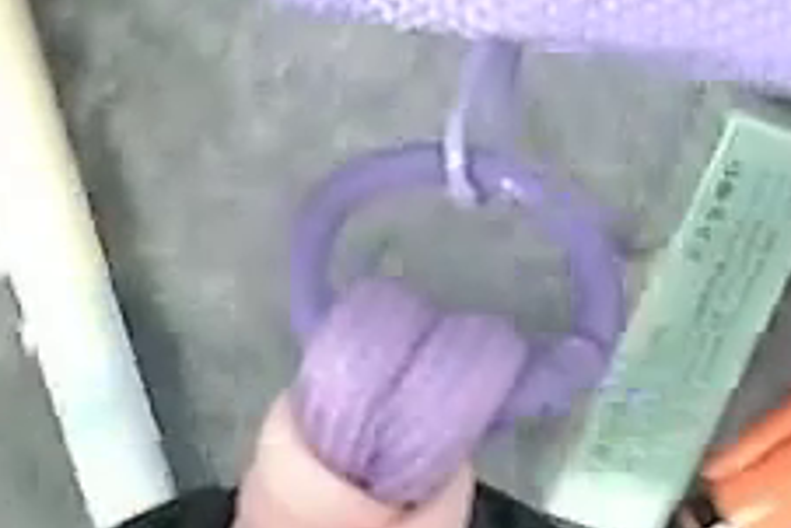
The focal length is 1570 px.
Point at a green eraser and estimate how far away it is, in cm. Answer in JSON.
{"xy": [719, 277], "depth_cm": 19.8}
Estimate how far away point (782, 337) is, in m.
0.219
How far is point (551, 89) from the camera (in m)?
0.205
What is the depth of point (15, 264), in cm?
20.2
